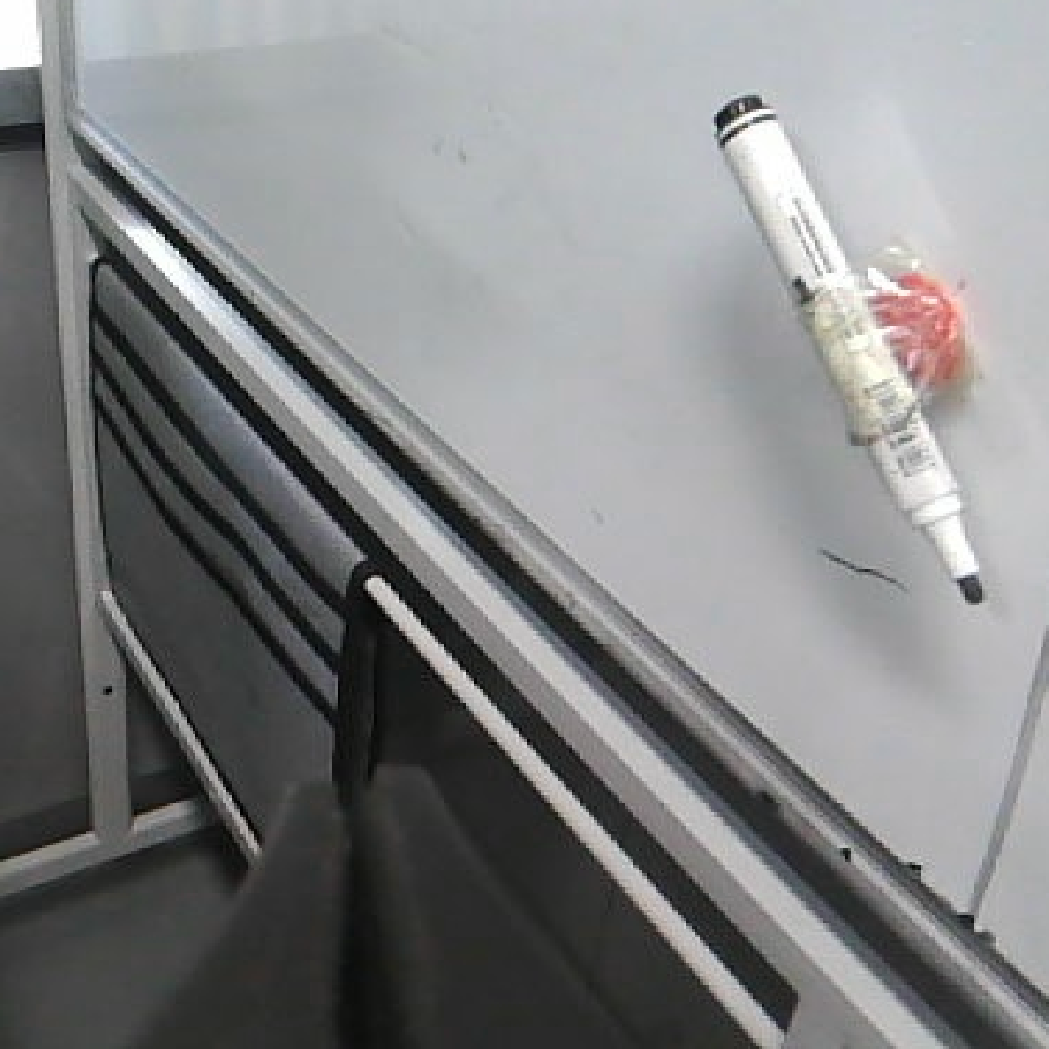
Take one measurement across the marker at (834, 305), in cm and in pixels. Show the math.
Physical size ~ 13.9 cm
Edge pixels: (739, 98), (972, 605)
Size in pixels = sqrt((972 - 739)**2 + (605 - 98)**2) = 558 px
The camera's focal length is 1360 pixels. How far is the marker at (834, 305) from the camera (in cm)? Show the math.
Distance from the camera = focal length * physical size / size in pixels = 1360 * 13.9 / 558 = 33.9 cm
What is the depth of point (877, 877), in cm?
39.0
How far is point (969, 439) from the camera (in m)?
0.33
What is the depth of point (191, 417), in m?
0.82
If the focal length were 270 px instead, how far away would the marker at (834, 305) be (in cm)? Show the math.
Distance from the camera = focal length * physical size / size in pixels = 270 * 13.9 / 558 = 6.7 cm
